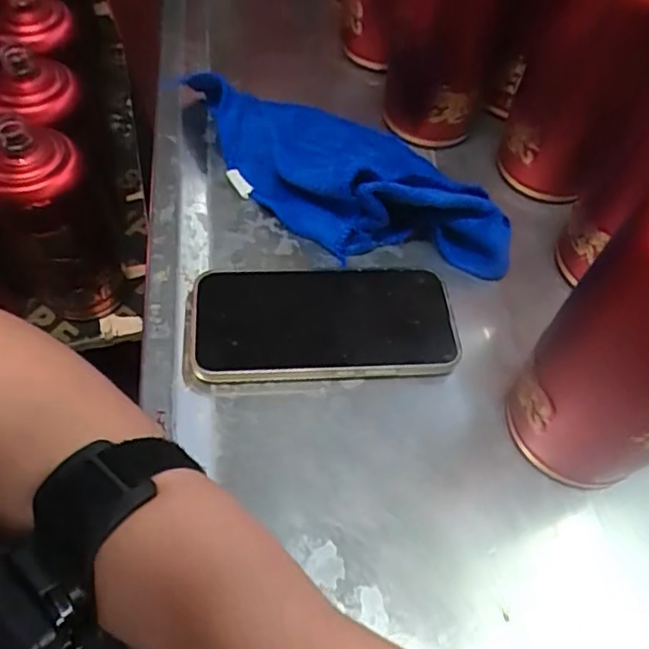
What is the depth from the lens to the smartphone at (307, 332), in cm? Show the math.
Edge pixels: (189, 328), (453, 321)
True size parallel to the image plane ≈ 15.8 cm
Size in pixels = sqrt((453 - 189)^2 + (328 - 321)^2) = 264 px
Focal length ≈ 580 px
Depth = focal length * true size / size in pixels = 580 * 15.8 / 264 = 34.7 cm
